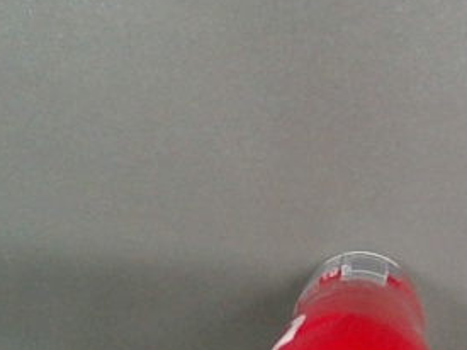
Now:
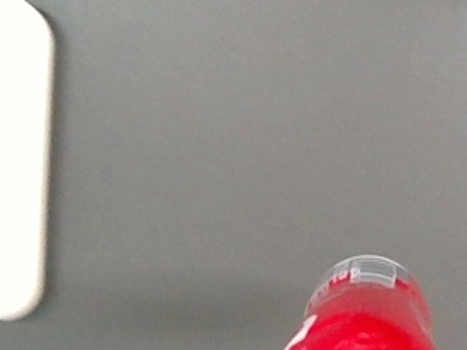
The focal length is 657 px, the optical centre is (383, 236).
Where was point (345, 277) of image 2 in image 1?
moved
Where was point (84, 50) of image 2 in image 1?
out of view
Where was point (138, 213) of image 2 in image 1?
out of view
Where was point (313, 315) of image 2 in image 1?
moved
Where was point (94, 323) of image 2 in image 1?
out of view
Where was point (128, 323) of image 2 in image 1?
out of view
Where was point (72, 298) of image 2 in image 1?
out of view
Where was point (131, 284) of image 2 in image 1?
out of view
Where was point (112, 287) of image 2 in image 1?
out of view
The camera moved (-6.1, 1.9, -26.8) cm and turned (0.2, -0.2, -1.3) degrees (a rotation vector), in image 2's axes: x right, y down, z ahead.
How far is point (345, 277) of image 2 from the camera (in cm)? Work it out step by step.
Same point in image 1: it moved, so can't triangulate
Estimated depth ≈ 23.6 cm
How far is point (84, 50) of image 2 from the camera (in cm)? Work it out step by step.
Same point in image 1: out of view, so can't triangulate
Estimated depth ≈ 52.9 cm
